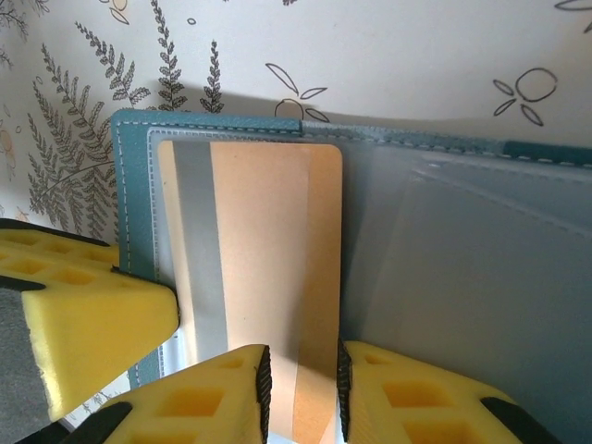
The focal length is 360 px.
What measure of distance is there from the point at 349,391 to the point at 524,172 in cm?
5.4

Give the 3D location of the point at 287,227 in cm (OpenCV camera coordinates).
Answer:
(-0.3, 0.1, 8.5)

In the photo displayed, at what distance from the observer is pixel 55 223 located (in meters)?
0.18

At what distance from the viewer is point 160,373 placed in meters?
0.13

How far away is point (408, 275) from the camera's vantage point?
78 millimetres

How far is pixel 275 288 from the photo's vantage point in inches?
3.61

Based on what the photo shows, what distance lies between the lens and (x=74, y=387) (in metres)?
0.09

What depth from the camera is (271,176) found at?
3.27 inches

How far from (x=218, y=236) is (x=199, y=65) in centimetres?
4.9

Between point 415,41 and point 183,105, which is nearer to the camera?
point 415,41

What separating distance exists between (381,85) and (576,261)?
1.94 inches

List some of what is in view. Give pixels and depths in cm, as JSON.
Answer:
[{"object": "card holder", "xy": [130, 185], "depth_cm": 11.0}, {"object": "orange credit card", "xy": [269, 240], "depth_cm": 8.9}]

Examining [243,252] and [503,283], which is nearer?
[503,283]

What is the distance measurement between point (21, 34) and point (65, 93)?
0.117 ft

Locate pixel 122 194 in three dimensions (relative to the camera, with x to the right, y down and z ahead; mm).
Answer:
(-55, -8, 111)

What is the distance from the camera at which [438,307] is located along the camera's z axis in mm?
76

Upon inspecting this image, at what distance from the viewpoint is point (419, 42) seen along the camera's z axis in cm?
7.0

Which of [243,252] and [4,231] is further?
[4,231]
